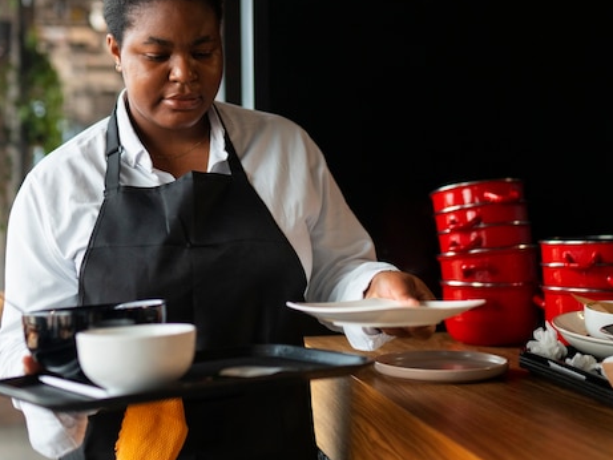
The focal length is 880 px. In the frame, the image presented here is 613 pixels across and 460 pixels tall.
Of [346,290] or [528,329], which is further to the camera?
[528,329]

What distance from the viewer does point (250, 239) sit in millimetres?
1574

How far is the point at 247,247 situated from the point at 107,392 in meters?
0.60

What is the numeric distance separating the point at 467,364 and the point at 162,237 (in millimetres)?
587

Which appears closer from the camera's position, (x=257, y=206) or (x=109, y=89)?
(x=257, y=206)

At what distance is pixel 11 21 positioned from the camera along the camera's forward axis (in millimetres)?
6206

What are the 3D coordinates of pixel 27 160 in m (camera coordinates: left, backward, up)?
(1.93, -6.16, 0.48)

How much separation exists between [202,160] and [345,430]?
0.57m

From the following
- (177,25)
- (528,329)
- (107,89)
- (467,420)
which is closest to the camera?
(467,420)

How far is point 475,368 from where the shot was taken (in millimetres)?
1491

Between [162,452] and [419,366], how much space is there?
50cm

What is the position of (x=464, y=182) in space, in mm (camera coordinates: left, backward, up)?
(-382, -2121, 114)

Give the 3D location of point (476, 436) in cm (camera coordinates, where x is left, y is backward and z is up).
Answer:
(-22, -112, -26)

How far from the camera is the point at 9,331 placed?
4.82ft

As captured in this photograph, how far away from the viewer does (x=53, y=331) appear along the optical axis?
1072 mm

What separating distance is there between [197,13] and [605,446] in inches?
37.5

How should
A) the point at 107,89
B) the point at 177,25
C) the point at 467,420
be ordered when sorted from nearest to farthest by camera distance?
1. the point at 467,420
2. the point at 177,25
3. the point at 107,89

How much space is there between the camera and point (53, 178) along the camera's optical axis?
5.07ft

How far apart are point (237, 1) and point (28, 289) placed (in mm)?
2352

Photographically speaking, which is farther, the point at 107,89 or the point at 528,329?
the point at 107,89

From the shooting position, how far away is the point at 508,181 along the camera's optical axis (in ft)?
6.46

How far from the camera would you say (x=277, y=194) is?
1626mm

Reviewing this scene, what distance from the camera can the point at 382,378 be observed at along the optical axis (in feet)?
5.09
